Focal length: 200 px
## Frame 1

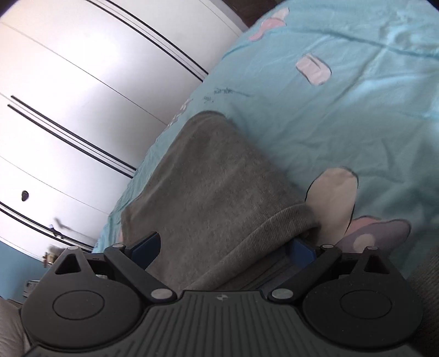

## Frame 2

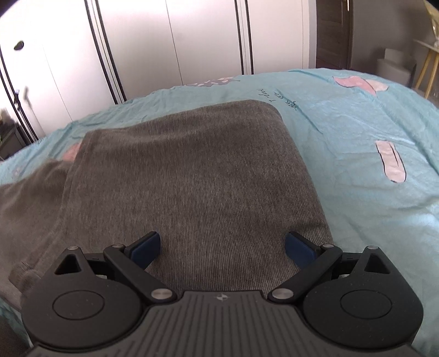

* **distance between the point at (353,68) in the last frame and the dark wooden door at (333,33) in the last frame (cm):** 58.1
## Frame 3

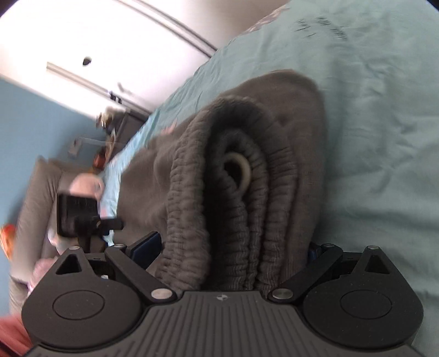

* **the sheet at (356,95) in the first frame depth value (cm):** 16.4
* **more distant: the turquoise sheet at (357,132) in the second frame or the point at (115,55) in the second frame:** point at (115,55) in the second frame
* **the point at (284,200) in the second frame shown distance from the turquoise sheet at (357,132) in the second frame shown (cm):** 19.4
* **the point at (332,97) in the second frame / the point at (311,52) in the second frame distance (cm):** 114.8
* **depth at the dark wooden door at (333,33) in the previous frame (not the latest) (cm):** 181.1
